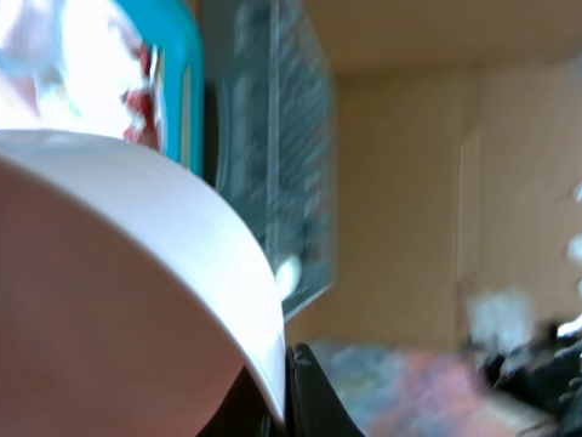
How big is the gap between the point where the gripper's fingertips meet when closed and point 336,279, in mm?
1027

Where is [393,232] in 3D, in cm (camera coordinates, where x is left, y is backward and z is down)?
(-27.2, -105.5, 3.7)

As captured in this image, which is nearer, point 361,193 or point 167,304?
point 167,304

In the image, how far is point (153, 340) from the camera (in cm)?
10.8

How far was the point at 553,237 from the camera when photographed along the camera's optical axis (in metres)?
0.947

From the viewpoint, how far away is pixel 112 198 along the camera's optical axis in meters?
0.060

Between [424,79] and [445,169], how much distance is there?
0.779ft

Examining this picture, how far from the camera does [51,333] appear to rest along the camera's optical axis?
11.0 centimetres

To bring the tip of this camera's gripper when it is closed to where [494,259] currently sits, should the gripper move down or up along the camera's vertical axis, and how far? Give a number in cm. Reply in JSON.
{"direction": "down", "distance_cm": 6.7}

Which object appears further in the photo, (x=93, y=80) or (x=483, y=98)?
(x=483, y=98)

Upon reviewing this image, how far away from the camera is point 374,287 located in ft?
3.520

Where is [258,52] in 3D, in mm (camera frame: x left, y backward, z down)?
(41, -497, -209)

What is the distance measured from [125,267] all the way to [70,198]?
0.168 feet

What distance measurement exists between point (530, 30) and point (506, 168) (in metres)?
0.305

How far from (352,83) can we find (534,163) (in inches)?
19.47

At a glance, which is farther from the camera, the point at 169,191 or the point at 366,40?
the point at 366,40

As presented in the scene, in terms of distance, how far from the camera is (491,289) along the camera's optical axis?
0.988 m

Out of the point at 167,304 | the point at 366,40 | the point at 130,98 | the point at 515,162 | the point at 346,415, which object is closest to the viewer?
the point at 346,415

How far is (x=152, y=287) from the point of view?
103 mm

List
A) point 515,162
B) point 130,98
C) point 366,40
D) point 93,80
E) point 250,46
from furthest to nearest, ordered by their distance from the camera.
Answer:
point 515,162 → point 366,40 → point 250,46 → point 130,98 → point 93,80

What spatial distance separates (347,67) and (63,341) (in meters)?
1.024

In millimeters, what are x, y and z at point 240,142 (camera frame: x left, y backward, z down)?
(64, -498, -96)

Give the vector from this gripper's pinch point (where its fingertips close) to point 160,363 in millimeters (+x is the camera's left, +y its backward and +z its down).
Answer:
(34, -14, 7)

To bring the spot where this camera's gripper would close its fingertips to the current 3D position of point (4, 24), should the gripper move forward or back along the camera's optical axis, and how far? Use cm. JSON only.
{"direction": "forward", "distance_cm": 14.0}

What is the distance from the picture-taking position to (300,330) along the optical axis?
3.362 ft

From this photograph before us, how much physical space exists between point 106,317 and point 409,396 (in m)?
1.114

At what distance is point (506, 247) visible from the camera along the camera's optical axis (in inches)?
38.43
